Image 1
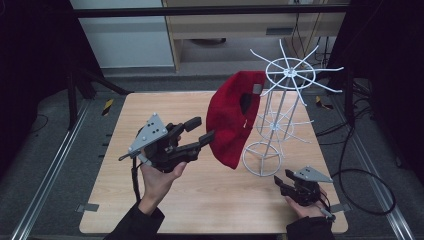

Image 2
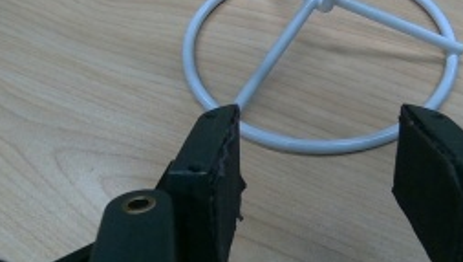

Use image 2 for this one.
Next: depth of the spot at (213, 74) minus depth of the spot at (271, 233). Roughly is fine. About 51 mm.
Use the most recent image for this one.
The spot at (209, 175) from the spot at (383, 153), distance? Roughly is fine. About 104 mm.
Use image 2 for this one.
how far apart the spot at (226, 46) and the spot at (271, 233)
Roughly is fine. About 101 mm.
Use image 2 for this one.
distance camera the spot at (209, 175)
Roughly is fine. About 73 mm.
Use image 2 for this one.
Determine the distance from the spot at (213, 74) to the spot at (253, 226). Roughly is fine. About 80 mm.
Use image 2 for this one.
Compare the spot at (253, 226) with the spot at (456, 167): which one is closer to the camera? The spot at (456, 167).
